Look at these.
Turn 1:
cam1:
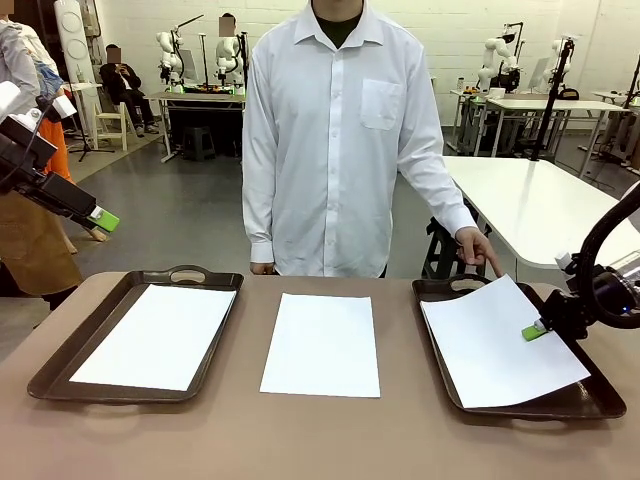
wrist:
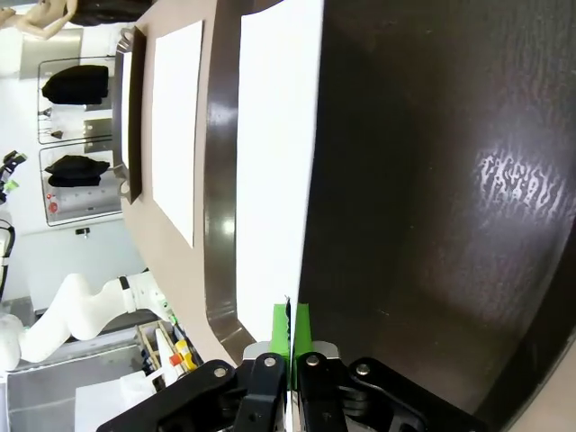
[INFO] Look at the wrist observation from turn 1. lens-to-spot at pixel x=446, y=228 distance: 13.8 centimetres
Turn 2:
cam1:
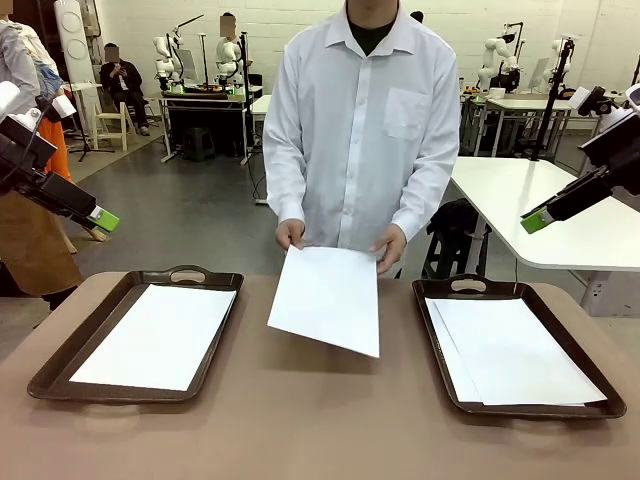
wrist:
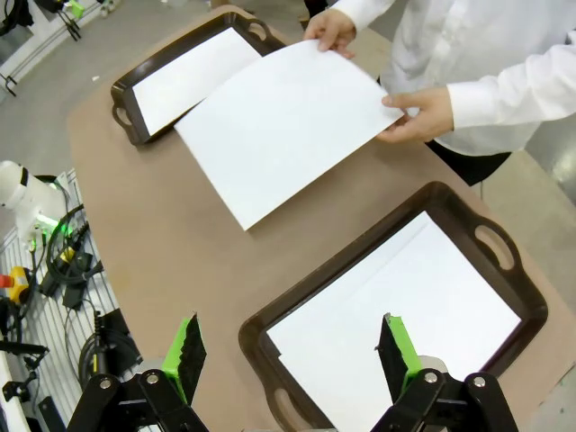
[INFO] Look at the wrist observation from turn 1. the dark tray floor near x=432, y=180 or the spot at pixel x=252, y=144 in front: the dark tray floor near x=432, y=180
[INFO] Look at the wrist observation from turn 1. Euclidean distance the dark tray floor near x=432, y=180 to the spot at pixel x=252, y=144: 15.1 centimetres
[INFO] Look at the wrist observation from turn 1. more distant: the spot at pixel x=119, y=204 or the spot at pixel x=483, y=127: the spot at pixel x=119, y=204
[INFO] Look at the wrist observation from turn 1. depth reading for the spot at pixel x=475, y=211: 12.4 centimetres
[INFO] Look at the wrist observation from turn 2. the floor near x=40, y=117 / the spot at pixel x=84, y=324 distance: 273.5 centimetres
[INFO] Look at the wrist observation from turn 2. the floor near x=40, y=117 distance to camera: 227.6 centimetres
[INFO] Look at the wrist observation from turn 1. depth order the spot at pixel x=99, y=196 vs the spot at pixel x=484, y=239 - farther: the spot at pixel x=99, y=196
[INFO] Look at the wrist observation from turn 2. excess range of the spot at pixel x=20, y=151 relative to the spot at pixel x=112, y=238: 161.2 centimetres
